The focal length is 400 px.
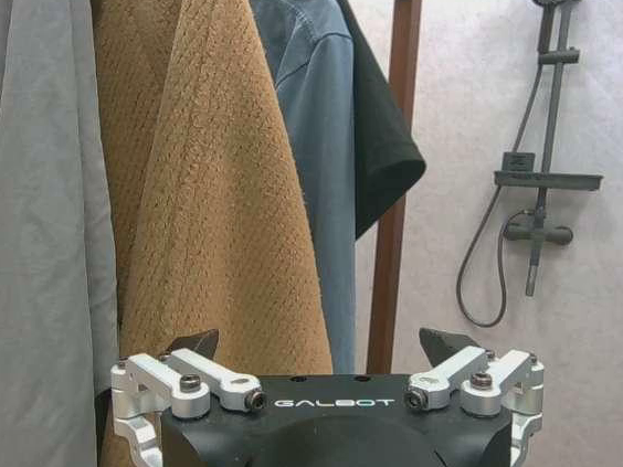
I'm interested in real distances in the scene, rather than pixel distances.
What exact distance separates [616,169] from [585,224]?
181 mm

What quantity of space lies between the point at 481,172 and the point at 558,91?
31.9 cm

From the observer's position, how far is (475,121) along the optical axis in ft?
4.52

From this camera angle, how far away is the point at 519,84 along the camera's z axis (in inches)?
51.92

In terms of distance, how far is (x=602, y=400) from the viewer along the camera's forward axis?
4.241 feet

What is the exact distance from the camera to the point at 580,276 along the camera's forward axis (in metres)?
1.29

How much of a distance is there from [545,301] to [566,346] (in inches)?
5.93

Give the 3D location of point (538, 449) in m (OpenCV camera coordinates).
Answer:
(0.748, 0.715, 1.361)

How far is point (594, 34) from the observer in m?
1.23

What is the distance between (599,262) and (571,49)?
64.7 cm

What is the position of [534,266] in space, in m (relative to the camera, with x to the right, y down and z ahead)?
(0.677, 0.101, 1.254)

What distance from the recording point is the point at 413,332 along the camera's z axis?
150.2 cm

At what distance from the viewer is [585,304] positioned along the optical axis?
4.236 feet

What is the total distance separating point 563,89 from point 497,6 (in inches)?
13.80

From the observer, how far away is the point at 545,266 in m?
1.33

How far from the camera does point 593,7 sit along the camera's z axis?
1230mm

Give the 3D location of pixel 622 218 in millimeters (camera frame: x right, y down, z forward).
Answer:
(929, -47, 1241)

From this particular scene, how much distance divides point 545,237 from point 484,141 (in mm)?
365
